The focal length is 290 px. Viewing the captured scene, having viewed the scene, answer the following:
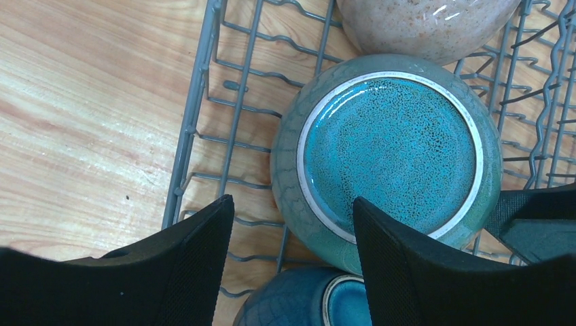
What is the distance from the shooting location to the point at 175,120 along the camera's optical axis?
0.218 meters

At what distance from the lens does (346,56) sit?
0.250 metres

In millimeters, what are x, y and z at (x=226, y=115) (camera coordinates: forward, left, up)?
(227, 52, 39)

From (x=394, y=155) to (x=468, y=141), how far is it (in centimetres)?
3.5

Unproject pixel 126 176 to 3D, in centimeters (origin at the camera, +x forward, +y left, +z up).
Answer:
(21.1, 12.1, -0.7)

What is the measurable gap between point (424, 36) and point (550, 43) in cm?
24.7

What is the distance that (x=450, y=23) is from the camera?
0.169 meters

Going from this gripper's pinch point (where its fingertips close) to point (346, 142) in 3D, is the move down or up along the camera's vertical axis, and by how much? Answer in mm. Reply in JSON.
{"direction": "up", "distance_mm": 31}

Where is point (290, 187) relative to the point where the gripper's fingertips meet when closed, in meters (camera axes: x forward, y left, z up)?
(0.014, 0.001, 0.006)

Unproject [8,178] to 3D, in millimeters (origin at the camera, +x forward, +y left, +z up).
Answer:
(192, 189, -8)

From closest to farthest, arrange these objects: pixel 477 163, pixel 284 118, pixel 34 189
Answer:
1. pixel 477 163
2. pixel 284 118
3. pixel 34 189

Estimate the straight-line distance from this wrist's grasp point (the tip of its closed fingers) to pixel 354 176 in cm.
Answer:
3.5

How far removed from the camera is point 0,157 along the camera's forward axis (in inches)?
7.49

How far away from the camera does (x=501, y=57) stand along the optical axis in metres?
0.294

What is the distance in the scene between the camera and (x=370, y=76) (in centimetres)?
15.0

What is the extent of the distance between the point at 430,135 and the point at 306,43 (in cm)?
14.0

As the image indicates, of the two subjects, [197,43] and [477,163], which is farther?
[197,43]

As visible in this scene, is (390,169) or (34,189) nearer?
(390,169)

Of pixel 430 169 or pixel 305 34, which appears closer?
pixel 430 169

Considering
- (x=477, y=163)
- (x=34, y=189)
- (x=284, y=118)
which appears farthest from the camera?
(x=34, y=189)

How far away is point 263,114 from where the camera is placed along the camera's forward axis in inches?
9.26

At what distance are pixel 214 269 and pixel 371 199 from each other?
83 millimetres

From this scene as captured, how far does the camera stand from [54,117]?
197 mm

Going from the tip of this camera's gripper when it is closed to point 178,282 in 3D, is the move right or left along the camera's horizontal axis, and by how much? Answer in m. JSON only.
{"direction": "left", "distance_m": 0.031}

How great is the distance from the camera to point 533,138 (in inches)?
12.49

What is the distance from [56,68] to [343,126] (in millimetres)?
196

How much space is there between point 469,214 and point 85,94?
0.817 ft
